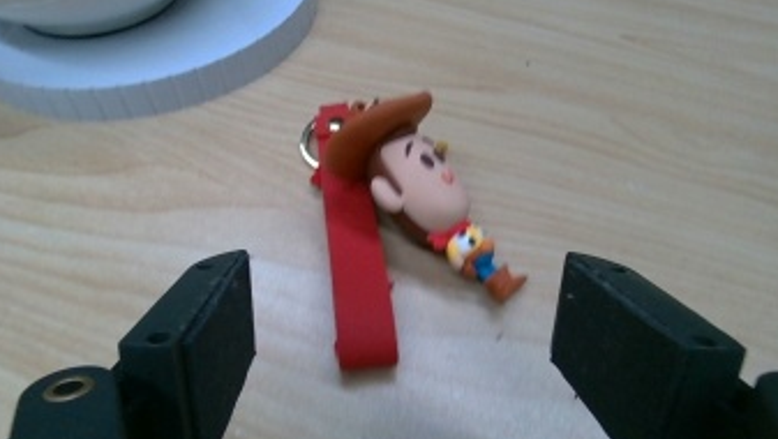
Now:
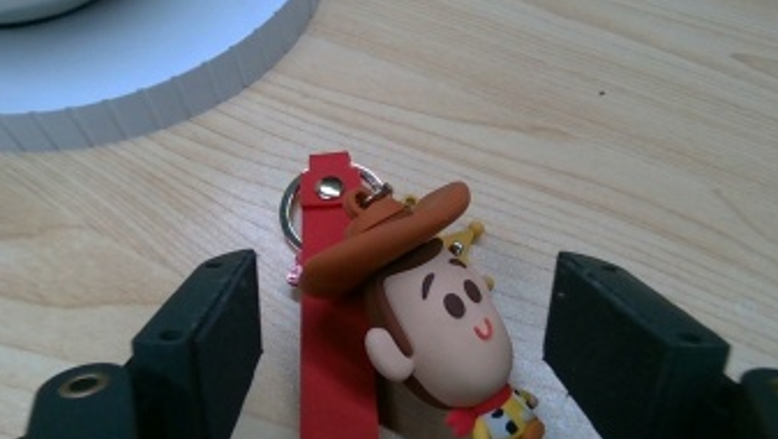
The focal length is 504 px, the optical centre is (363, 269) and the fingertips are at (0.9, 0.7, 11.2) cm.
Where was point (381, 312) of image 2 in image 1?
[379, 170]
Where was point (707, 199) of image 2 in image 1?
[606, 124]
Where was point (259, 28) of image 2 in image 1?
[276, 29]
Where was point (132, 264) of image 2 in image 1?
[195, 183]
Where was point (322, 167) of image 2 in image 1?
[329, 112]
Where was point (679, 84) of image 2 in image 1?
[583, 55]
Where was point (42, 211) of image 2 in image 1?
[124, 155]
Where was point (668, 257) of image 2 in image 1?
[580, 158]
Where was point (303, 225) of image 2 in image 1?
[319, 149]
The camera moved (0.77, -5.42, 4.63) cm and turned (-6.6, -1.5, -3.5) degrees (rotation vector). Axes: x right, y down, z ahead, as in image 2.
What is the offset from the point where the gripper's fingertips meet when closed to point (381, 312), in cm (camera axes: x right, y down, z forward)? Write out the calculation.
Same point in image 1: (379, 170)
Lens distortion: small
With the camera's turn undone = (379, 170) rotated by (6.6, 1.5, 3.5) degrees = (401, 110)
Parallax in y = 110 - 312 = -202 px
Pixels from centre = 110 - 269 = -159 px
Depth = (focal length * move down - pixels from centre * move ahead) / parallax = (504 * (-5.42) - (-159) * 4.63) / (-202) = (-2731.68 - (-736.17)) / (-202) = -1995.51 / (-202) = 9.9 cm
Right of the camera = (x - centre x) * depth / focal length = (381 - 363) * 9.9 / 504 = 0.4 cm
Down from the camera = (y - centre y) * depth / focal length = (312 - 269) * 9.9 / 504 = 0.8 cm
From the fingertips = (right, down, depth) - fingertips = (0.4, 0.8, 9.9) - (0.9, 0.7, 11.2) = (-0.5, 0.1, -1.3) cm
Between the fingers? yes
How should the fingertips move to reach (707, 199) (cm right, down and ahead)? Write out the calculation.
Same point in image 1: (606, 124)
Lens distortion: small
With the camera's turn undone = (606, 124) rotated by (6.6, 1.5, 3.5) degrees = (643, 73)
Parallax in y = 73 - 199 = -126 px
Pixels from centre = 73 - 269 = -196 px
Depth = (focal length * move down - pixels from centre * move ahead) / parallax = (504 * (-5.42) - (-196) * 4.63) / (-126) = (-2731.68 - (-907.48)) / (-126) = -1824.2 / (-126) = 14.5 cm
Right of the camera = (x - centre x) * depth / focal length = (707 - 363) * 14.5 / 504 = 9.9 cm
Down from the camera = (y - centre y) * depth / focal length = (199 - 269) * 14.5 / 504 = -2.0 cm
From the fingertips = (right, down, depth) - fingertips = (9.9, -2.0, 14.5) - (0.9, 0.7, 11.2) = (9.0, -2.7, 3.3) cm
Between the fingers? no
